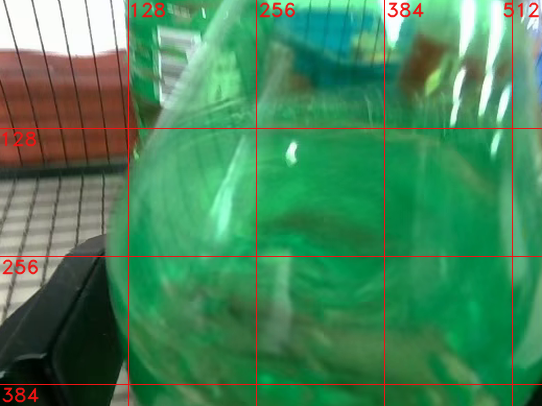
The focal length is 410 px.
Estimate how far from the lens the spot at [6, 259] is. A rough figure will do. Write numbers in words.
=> nineteen centimetres
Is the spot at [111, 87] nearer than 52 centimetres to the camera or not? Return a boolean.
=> true
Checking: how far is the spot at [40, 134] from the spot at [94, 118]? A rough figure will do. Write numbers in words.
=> three centimetres
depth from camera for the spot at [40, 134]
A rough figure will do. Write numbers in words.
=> twenty-four centimetres
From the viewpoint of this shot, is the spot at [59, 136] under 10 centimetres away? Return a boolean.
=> false
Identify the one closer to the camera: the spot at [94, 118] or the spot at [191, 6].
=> the spot at [191, 6]
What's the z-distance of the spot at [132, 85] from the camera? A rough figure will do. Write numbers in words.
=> eighteen centimetres
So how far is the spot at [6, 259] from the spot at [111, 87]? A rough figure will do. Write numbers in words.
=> eleven centimetres
